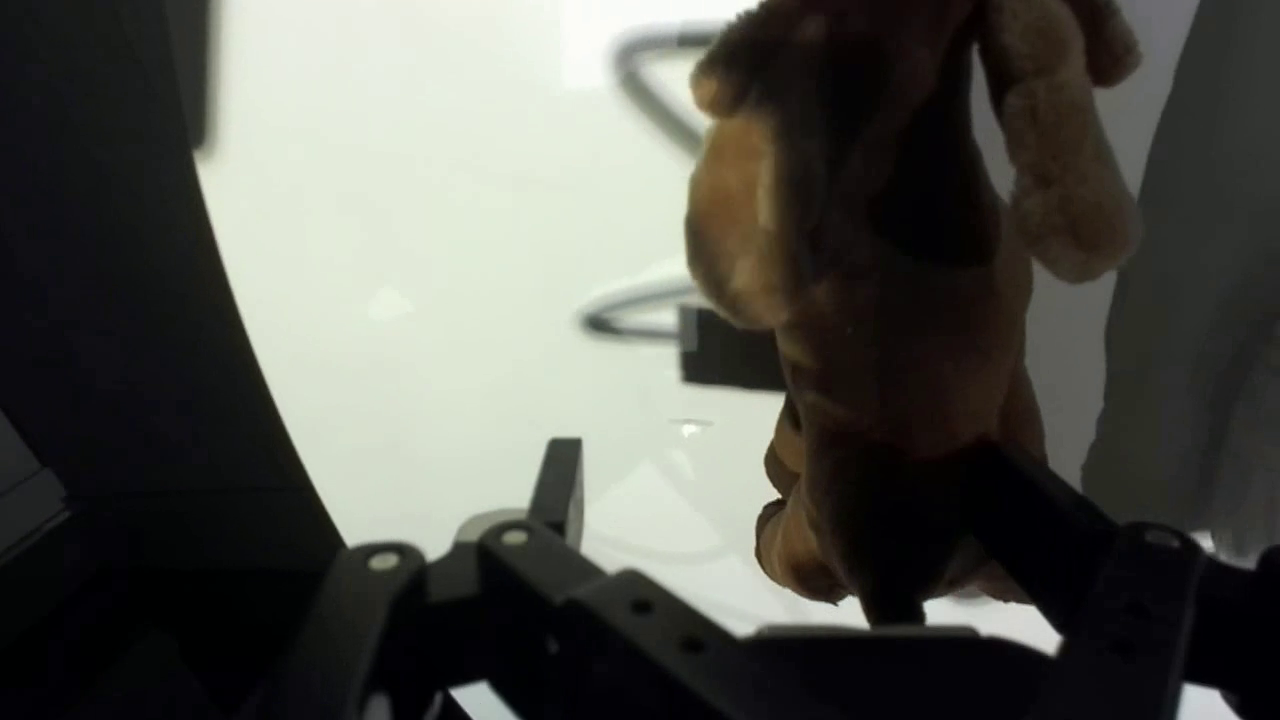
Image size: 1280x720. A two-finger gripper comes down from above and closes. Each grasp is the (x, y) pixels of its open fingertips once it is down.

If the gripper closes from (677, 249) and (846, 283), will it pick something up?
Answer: Yes

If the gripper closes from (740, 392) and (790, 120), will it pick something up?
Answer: No

